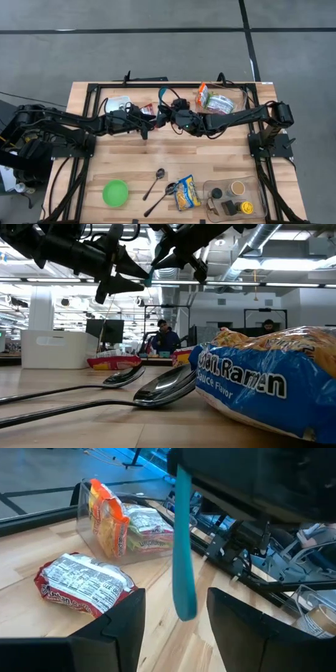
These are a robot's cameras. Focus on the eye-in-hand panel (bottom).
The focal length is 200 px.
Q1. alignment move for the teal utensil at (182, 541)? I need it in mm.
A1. Right 1mm and up 30mm.

